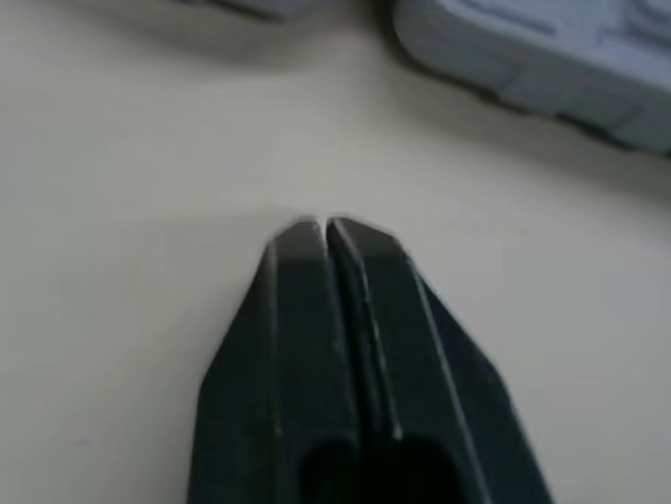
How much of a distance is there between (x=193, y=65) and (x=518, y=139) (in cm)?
6.7

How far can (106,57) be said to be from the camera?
112 mm

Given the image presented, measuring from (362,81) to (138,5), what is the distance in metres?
0.05

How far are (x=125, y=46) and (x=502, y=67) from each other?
7.3 centimetres

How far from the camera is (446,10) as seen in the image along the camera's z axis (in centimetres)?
11.7

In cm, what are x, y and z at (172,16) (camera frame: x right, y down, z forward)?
(-3.2, -4.6, 11.8)

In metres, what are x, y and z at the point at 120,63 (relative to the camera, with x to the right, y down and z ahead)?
(-0.040, -0.035, 0.112)

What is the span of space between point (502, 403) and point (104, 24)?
3.90 inches

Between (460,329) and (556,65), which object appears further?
(556,65)

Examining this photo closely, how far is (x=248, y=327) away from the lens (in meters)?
0.07

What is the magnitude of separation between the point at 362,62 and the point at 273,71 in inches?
0.75

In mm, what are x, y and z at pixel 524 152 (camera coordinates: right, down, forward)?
(39, -20, 128)

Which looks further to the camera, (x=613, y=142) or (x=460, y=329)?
(x=613, y=142)

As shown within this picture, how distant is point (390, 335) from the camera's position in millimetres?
64

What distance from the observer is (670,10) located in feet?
0.43

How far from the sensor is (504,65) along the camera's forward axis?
12.3 cm

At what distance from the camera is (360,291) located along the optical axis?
0.228 ft

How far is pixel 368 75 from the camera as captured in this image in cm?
12.5

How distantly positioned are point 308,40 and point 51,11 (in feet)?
0.17

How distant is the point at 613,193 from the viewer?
0.13 m
